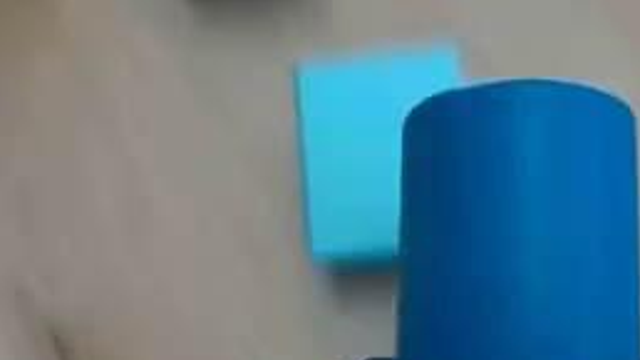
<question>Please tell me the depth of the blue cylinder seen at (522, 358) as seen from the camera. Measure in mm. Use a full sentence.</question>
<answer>The estimated depth of the blue cylinder seen at (522, 358) from the camera is 82 mm.</answer>
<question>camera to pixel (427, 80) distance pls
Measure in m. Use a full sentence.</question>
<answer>The z-distance from the camera to pixel (427, 80) is 0.143 m.</answer>
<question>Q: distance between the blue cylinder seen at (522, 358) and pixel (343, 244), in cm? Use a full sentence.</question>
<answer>Measured in 3D, the distance from the blue cylinder seen at (522, 358) to pixel (343, 244) is 5.6 cm.</answer>
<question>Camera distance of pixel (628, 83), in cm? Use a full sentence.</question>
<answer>The estimated depth of pixel (628, 83) from the camera is 15.5 cm.</answer>
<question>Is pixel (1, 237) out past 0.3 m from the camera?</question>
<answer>No.</answer>
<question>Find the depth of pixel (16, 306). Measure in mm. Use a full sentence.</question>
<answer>From the lens, pixel (16, 306) is about 143 mm away.</answer>
